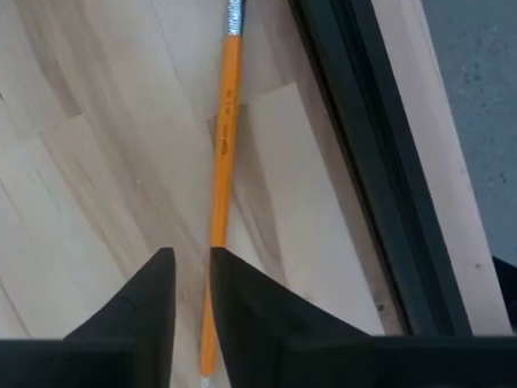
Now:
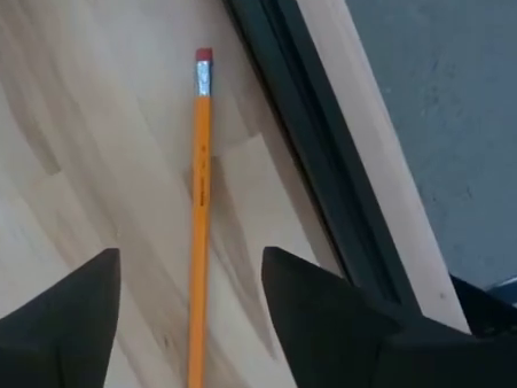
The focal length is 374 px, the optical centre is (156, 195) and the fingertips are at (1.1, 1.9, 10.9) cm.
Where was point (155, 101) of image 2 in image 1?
[182, 43]
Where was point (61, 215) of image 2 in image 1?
[79, 160]
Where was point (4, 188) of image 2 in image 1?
[21, 130]
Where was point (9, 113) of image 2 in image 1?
[29, 50]
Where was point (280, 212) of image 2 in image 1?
[308, 166]
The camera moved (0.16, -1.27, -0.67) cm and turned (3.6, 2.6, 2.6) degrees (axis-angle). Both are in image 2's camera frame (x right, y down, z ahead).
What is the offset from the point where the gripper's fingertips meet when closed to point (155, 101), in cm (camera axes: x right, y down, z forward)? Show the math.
Match in image 1: (182, 43)
Lens distortion: small
With the camera's turn undone = (182, 43) rotated by (-3.6, -2.6, -2.6) degrees = (158, 69)
Parallax in y = 69 - 101 = -32 px
Pixels from centre = 69 - 195 = -126 px
Depth = (focal length · move down - pixels from centre · move ahead) / parallax = (374 · (-1.27) - (-126) · (-0.67)) / (-32) = (-474.98 - 84.42) / (-32) = -559.4 / (-32) = 17.5 cm
Right of the camera = (x - centre x) · depth / focal length = (155 - 156) · 17.5 / 374 = 0.0 cm
Down from the camera = (y - centre y) · depth / focal length = (101 - 195) · 17.5 / 374 = -4.4 cm
Offset = (right, down, depth) - fingertips = (0.0, -4.4, 17.5) - (1.1, 1.9, 10.9) = (-1.1, -6.3, 6.6) cm
Between the fingers? no
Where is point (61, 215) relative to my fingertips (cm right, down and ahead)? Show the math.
Match in image 1: (79, 160)
Lens distortion: small
With the camera's turn undone = (79, 160) rotated by (-3.6, -2.6, -2.6) degrees = (60, 187)
Parallax in y = 187 - 215 = -28 px
Pixels from centre = 187 - 195 = -8 px
Depth = (focal length · move down - pixels from centre · move ahead) / parallax = (374 · (-1.27) - (-8) · (-0.67)) / (-28) = (-474.98 - 5.36) / (-28) = -480.34 / (-28) = 17.2 cm
Right of the camera = (x - centre x) · depth / focal length = (61 - 156) · 17.2 / 374 = -4.4 cm
Down from the camera = (y - centre y) · depth / focal length = (215 - 195) · 17.2 / 374 = 0.9 cm
Offset = (right, down, depth) - fingertips = (-4.4, 0.9, 17.2) - (1.1, 1.9, 10.9) = (-5.5, -1.0, 6.3) cm
Between the fingers? no
